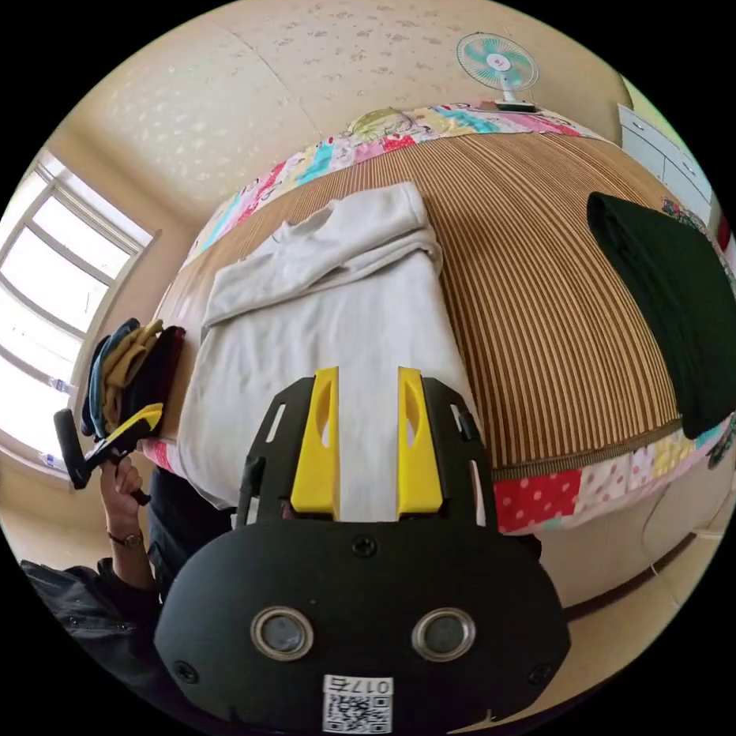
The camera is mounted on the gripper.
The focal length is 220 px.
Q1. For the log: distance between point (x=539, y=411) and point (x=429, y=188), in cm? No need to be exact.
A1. 44 cm.

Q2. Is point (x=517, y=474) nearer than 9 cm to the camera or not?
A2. No.

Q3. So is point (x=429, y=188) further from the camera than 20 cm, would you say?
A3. Yes.

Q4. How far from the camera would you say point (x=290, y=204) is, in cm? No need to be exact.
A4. 59 cm.

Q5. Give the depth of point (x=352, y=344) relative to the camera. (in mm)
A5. 264 mm.

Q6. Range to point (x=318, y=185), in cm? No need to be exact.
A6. 57 cm.

